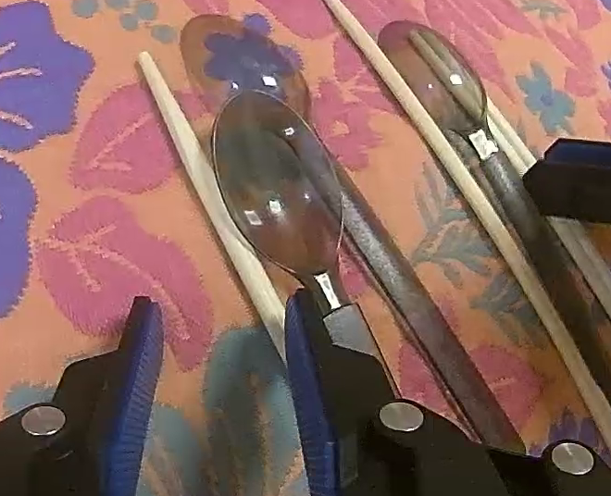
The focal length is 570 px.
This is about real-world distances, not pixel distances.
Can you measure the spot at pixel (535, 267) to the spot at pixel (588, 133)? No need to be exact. Approx. 9 centimetres.
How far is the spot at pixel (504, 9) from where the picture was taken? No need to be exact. Approx. 24 centimetres.
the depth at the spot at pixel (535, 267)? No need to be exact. Approx. 18 centimetres.
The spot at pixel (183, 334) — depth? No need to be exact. Approx. 13 centimetres.
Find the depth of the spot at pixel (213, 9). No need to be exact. Approx. 18 centimetres.
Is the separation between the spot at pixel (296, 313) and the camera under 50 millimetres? No.
